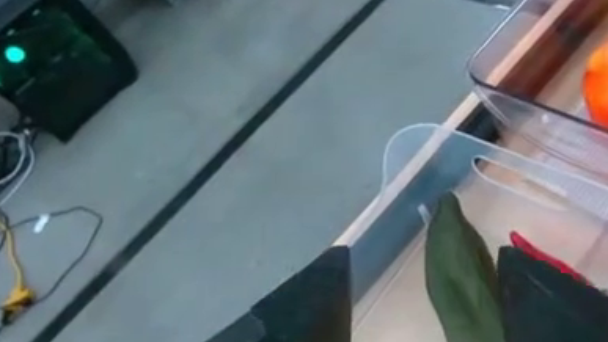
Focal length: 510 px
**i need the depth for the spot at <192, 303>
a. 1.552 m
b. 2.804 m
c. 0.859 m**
a

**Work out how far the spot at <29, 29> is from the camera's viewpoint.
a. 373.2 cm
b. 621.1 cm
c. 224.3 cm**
c

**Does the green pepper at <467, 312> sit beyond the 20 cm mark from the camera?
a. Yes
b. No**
a

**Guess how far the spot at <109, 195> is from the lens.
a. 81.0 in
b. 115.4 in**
a

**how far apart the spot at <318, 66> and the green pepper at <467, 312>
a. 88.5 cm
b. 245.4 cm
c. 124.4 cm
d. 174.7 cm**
d

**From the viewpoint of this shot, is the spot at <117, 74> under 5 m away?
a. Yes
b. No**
a

